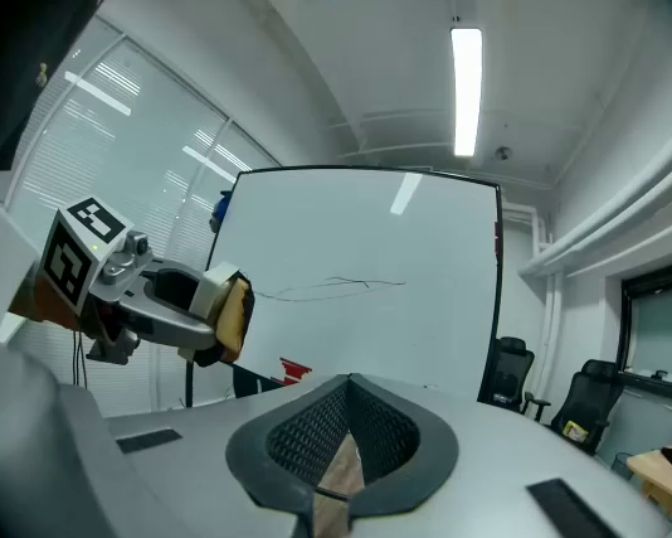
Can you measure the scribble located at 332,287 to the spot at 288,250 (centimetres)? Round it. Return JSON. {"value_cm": 24}
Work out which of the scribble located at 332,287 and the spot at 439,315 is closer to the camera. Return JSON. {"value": "spot at 439,315"}
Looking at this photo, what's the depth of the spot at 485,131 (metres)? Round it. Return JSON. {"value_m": 1.55}
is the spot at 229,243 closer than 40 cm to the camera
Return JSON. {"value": false}
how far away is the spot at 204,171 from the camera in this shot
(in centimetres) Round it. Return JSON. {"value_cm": 117}
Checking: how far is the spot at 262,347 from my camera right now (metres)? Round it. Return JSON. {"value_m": 0.70}
